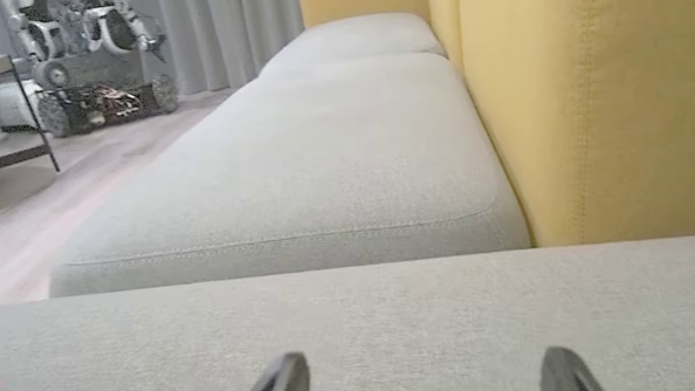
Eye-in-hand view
Where along the depth axis is the point at (x=453, y=333), counting from the camera (metres)? It's roughly 0.33m from the lens.
please estimate depth for the point at (x=435, y=29)
Measure in metres. The camera is 2.26m from the point at (x=435, y=29).
What is the distance between the point at (x=281, y=84) and the point at (x=453, y=333), measured point to point (metres)? approx 1.04m
